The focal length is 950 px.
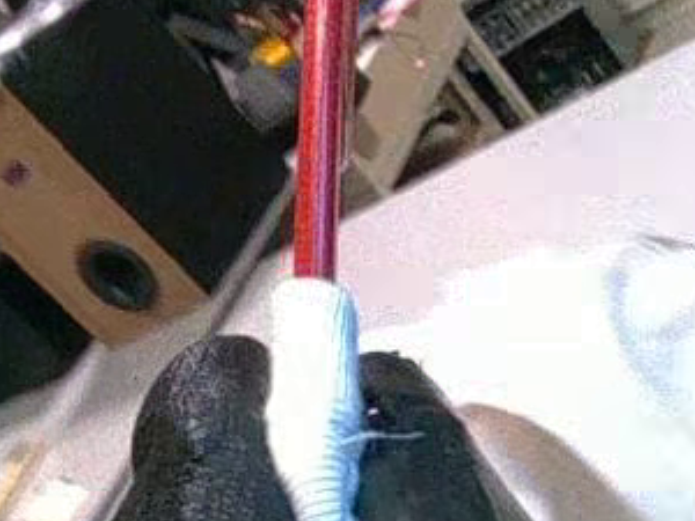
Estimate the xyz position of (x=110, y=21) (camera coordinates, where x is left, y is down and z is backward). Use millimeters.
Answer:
(277, -277, -1077)

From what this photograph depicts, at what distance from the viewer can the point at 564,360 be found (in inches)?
9.87

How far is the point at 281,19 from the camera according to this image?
145.2 cm

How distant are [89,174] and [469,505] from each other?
0.996 m

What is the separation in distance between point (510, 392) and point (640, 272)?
0.053 meters

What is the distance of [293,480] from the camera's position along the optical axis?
0.229ft

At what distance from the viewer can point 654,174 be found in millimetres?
636

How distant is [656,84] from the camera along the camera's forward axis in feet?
2.440

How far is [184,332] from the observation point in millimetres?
1051

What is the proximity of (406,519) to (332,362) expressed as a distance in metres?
0.018

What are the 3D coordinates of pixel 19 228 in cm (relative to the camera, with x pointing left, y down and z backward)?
(40.3, -4.0, -111.6)

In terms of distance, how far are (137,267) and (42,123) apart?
20.7cm

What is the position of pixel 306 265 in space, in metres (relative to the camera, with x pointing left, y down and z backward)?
(0.005, 0.001, -0.101)

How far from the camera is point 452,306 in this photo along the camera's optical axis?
0.945ft

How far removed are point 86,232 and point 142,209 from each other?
0.292 feet

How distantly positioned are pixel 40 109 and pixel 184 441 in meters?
0.979

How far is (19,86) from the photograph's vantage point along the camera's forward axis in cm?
96.7

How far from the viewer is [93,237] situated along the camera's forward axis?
1.085m
